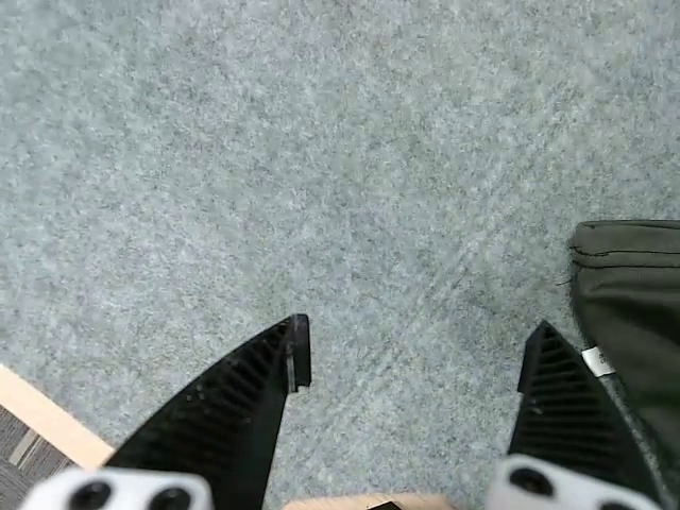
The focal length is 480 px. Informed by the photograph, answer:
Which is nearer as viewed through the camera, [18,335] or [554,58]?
[554,58]

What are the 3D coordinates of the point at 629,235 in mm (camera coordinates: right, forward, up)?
(141, 226, 6)

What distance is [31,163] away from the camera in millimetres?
256

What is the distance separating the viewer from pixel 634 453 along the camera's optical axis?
80 millimetres

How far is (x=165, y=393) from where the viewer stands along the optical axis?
262 millimetres

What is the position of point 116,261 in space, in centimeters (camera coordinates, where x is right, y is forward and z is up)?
(-11.1, 25.7, -0.7)

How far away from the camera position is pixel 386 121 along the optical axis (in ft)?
0.78

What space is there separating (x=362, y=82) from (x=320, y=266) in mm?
93

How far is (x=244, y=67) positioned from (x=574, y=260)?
0.19 metres

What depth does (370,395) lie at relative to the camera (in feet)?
0.81

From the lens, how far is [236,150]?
24.5 cm

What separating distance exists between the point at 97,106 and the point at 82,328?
4.65 inches

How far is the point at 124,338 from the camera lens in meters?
0.26

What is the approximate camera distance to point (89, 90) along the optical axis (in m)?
0.25

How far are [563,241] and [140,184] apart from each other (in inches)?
8.40

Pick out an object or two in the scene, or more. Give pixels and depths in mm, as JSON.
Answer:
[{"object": "dark shirt", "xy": [638, 308], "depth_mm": 227}]
